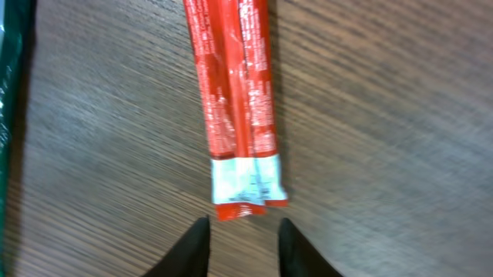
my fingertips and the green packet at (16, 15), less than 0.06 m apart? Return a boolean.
False
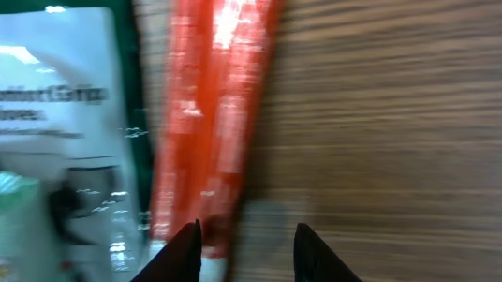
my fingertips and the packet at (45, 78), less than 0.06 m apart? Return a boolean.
False
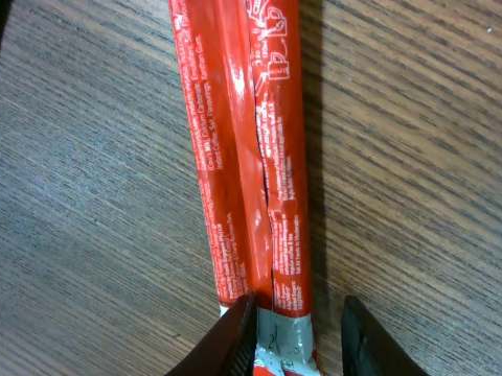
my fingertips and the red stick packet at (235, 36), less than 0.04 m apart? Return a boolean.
False
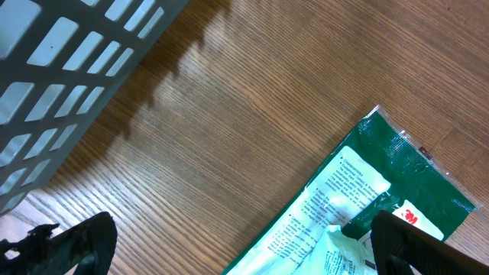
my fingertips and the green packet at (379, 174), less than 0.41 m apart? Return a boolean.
True
